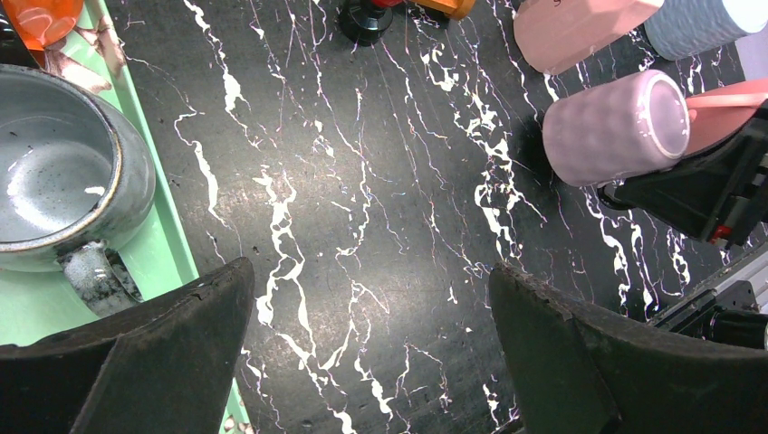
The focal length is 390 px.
Input: Can you tell me which way the gripper should slide sideways to avoid the grey mug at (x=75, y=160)?
Output: right
Input: In image coordinates, must the grey mug move up or down to reach the green tray at (x=43, y=309)?
Output: down
Input: Name the horizontal side of the green tray at (x=43, y=309), as seen in the picture, where the gripper is.
Output: right
